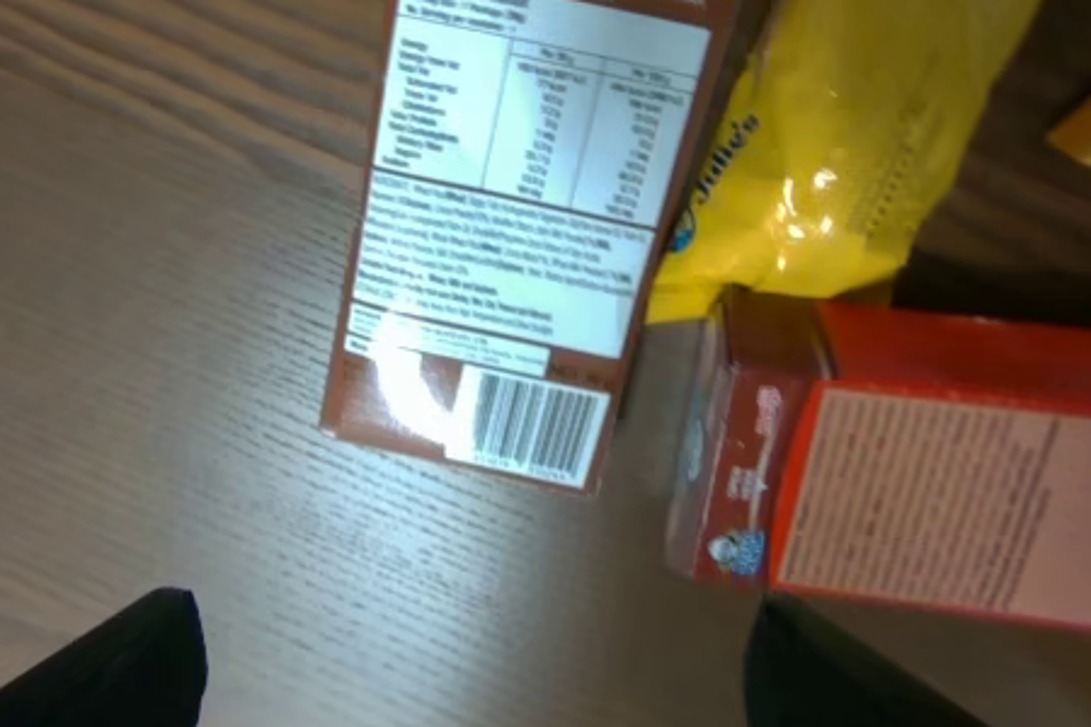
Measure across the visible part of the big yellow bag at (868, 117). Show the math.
Physical span ≈ 4.9 cm
Opposite edges: (756, 58), (957, 164)
Span in pixels = √((957 - 756)² + (164 - 58)²) = 227 px
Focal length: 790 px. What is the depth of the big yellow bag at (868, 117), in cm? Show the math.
Distance from the camera = focal length × physical span / span in pixels = 790 × 4.9 / 227 = 17.1 cm
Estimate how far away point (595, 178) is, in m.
0.182
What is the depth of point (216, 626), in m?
0.278
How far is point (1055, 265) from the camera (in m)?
0.201
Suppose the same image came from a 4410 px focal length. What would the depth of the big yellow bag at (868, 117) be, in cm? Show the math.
Distance from the camera = focal length × physical span / span in pixels = 4410 × 4.9 / 227 = 95.2 cm
